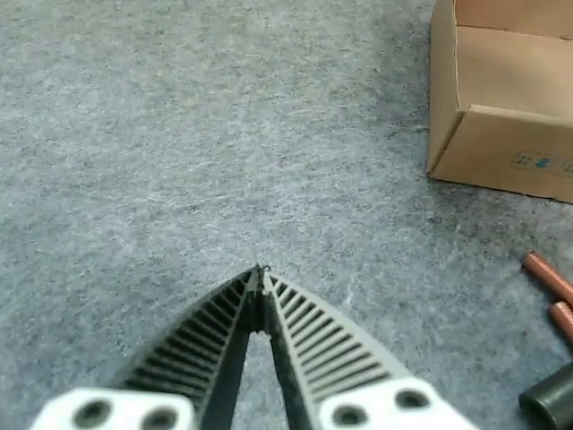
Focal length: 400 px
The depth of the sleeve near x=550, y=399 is 155 mm.
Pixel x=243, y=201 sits 220 mm from the camera.
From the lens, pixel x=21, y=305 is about 189 mm away.
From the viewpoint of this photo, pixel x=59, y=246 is 205 mm away.
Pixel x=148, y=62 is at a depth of 279 mm.
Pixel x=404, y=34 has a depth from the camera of 295 mm.
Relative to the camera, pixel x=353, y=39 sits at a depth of 292 mm.
